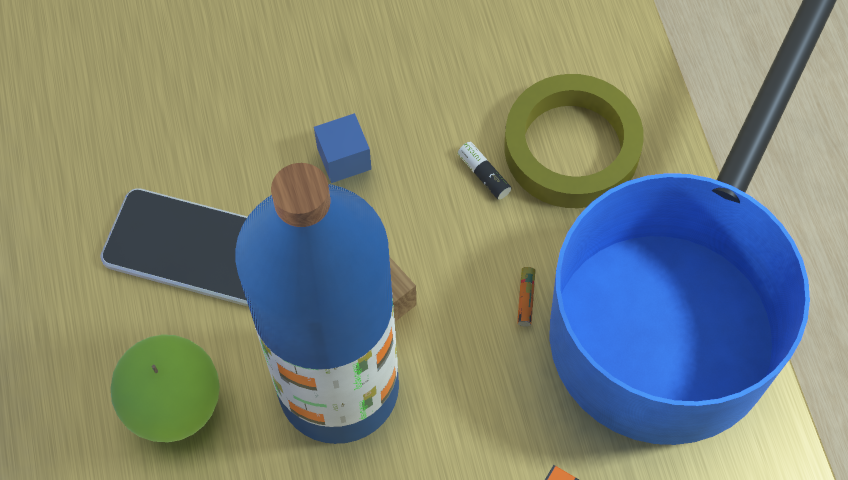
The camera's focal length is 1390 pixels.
[request] What's the depth to the battery at (x=484, y=170)?
[reply] I'd estimate 42.0 in.
[request] How far away from the viewer does pixel (x=352, y=99) sit?
[reply] Depth: 43.7 in.
[request] From the camera's point of view, which is nearer: the phone at (x=176, y=244) or pixel (x=269, y=229)?
[reply] The nearer one is pixel (x=269, y=229).
[request] How much distance separates the camera from the pot at (x=686, y=285)?
[reply] Close to 40.7 in.
[request] Pixel (x=681, y=248) — depth?
[reply] Around 41.3 in.
[request] Where along the depth axis is pixel (x=138, y=20), counting from the camera?
[reply] The depth is 45.1 in.
